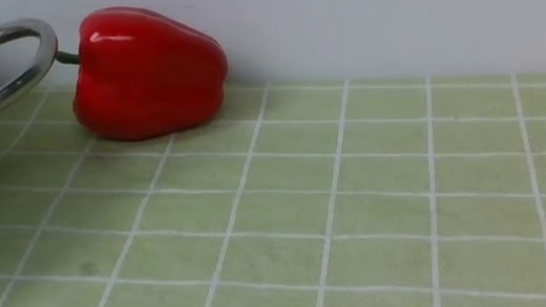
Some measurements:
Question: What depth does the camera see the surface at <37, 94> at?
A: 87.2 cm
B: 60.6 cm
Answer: B: 60.6 cm

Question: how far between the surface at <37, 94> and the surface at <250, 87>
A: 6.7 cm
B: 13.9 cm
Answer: B: 13.9 cm

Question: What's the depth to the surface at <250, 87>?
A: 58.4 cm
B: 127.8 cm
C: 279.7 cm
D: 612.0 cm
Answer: A: 58.4 cm

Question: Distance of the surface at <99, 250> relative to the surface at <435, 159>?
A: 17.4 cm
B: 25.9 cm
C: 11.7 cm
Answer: A: 17.4 cm

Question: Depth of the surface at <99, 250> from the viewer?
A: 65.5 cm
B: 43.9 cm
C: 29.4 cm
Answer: B: 43.9 cm

